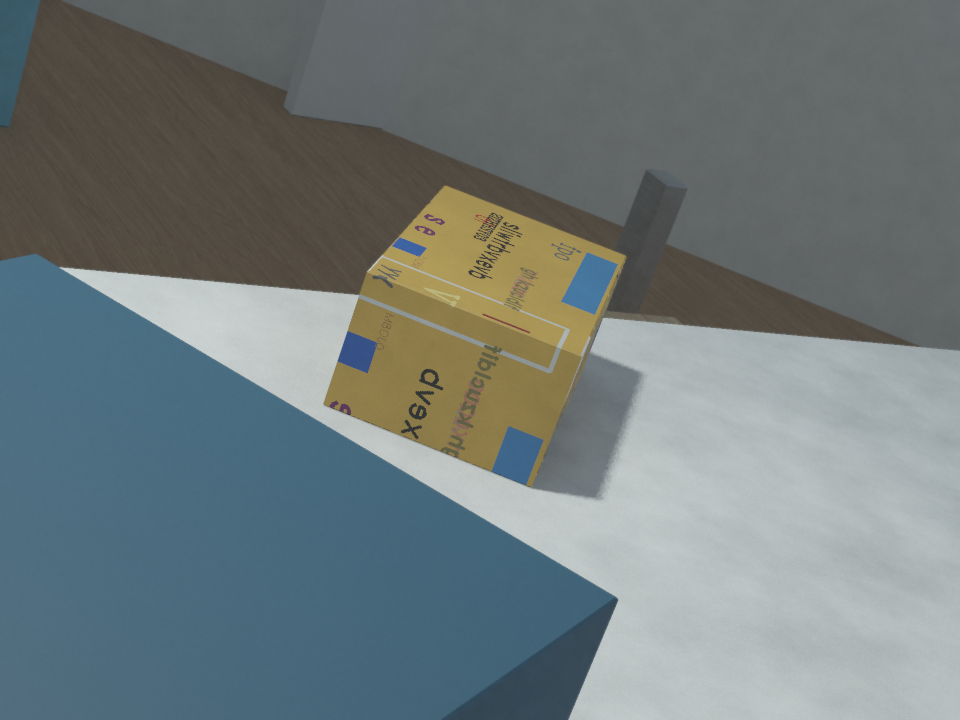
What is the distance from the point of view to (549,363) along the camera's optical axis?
76.5 centimetres

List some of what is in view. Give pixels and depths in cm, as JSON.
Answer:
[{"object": "box", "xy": [475, 333], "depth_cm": 76.8}]

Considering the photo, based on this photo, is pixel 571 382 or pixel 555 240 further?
pixel 555 240

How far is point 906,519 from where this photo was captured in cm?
89.0

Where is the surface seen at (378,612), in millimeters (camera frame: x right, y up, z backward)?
(-25, -62, -459)

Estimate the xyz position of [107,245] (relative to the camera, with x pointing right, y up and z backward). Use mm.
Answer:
(-575, 177, -2879)

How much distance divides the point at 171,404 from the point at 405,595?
98mm

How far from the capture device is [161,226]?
3022 mm

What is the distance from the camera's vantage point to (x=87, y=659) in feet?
1.319

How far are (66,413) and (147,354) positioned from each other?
5.3 cm

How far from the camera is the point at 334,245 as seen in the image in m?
3.203

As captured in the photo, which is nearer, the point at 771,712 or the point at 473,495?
the point at 771,712

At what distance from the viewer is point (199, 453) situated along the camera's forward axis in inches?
19.77

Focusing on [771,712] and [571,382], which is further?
[571,382]

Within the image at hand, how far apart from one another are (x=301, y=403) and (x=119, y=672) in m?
0.388

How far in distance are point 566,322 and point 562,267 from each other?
0.068 m

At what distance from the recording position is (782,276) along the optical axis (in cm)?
380.8

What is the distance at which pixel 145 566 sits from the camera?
443mm
